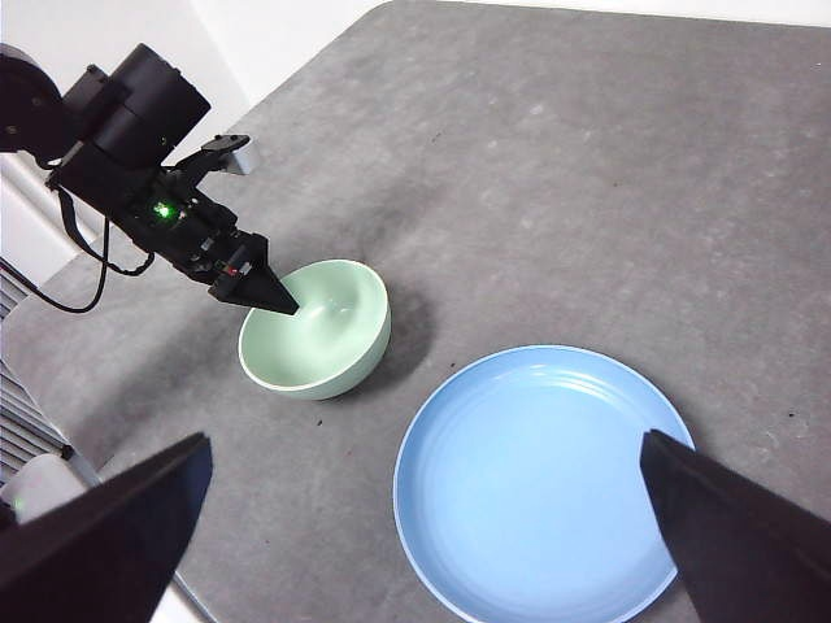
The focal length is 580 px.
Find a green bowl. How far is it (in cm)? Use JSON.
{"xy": [316, 353], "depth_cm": 53.7}
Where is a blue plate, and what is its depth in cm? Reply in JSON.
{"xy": [526, 519], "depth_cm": 38.9}
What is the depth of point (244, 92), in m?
1.38
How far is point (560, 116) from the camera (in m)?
0.65
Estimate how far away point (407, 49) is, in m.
0.85
